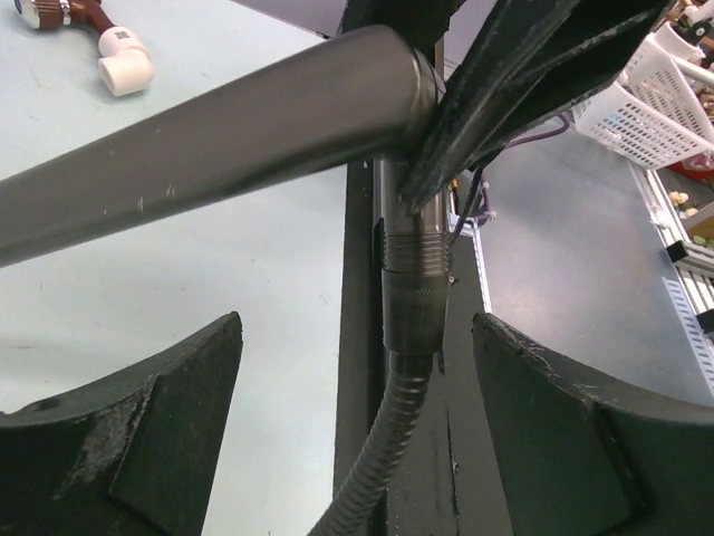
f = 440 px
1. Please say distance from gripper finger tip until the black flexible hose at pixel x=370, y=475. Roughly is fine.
5 centimeters
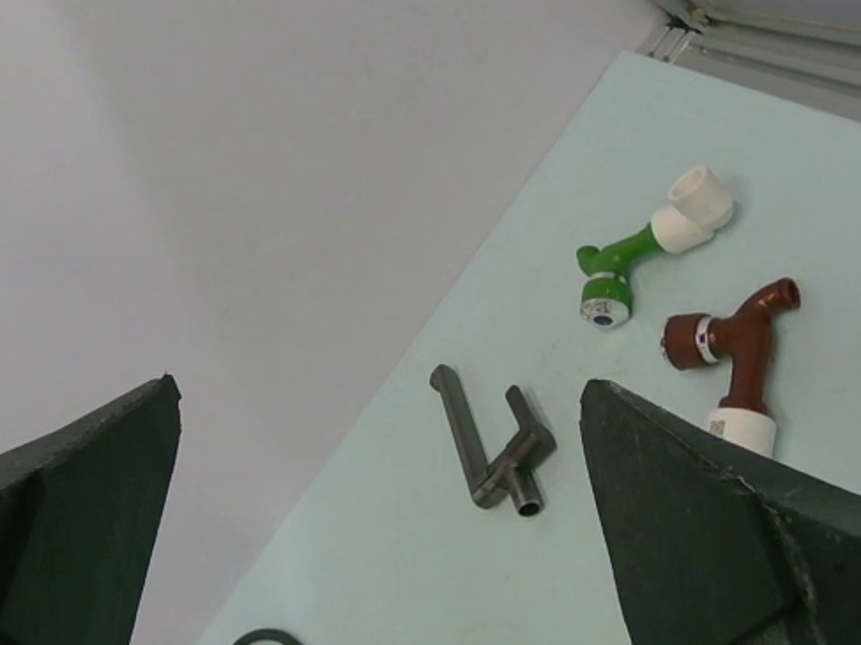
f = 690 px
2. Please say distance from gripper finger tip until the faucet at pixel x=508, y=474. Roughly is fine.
45 centimeters
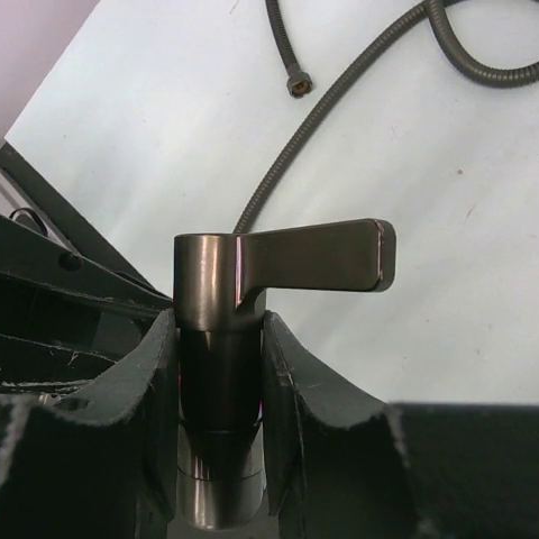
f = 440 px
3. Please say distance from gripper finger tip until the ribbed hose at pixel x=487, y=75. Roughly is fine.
35 centimeters
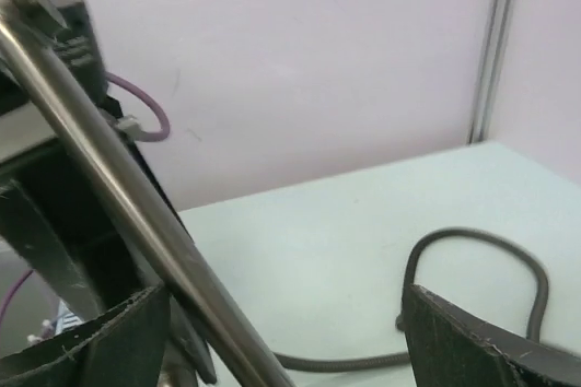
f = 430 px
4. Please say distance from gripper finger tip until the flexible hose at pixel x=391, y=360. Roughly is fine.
37 centimeters
